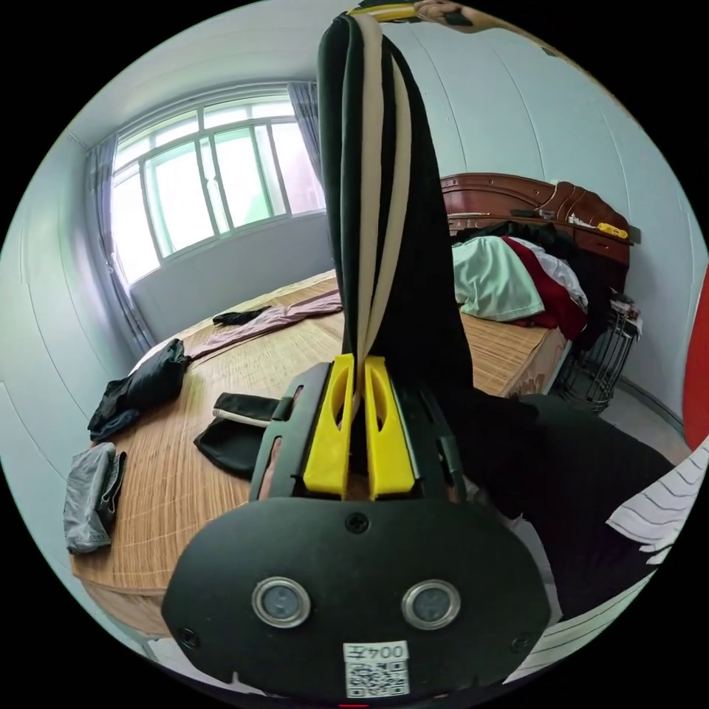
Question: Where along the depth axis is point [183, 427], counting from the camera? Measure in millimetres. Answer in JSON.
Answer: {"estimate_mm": 441}

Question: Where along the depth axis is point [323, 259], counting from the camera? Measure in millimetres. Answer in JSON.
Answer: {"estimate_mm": 2586}

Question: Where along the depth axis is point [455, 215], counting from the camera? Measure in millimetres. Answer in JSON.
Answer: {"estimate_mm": 1254}

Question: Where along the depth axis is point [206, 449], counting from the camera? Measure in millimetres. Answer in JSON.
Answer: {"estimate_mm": 360}

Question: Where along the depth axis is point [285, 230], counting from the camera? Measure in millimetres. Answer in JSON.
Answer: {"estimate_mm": 2179}

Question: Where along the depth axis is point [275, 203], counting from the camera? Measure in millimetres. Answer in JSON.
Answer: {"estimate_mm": 2039}

